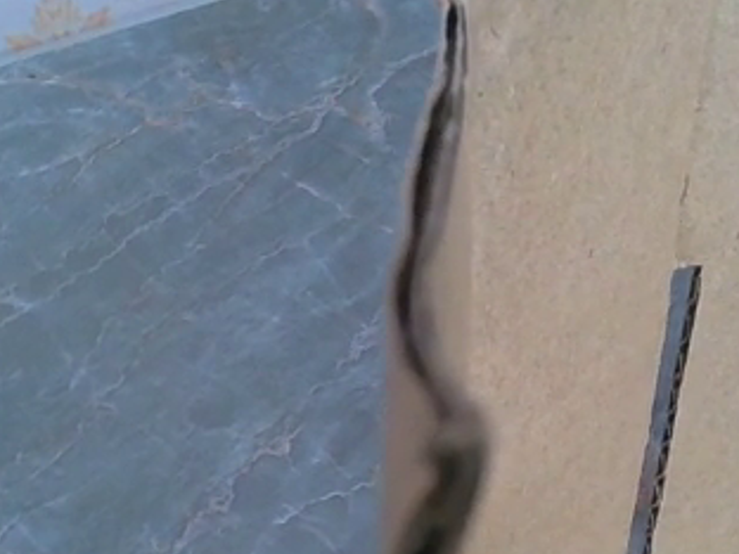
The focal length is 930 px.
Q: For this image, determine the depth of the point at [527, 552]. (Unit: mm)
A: 133 mm
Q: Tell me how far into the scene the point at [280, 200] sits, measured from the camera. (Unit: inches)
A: 12.7 in
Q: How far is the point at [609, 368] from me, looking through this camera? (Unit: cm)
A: 12.5 cm
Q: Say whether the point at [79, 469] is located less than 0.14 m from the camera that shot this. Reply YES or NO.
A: NO
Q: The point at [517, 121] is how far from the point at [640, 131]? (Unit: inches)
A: 0.7 in
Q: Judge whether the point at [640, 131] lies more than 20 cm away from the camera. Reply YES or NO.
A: NO
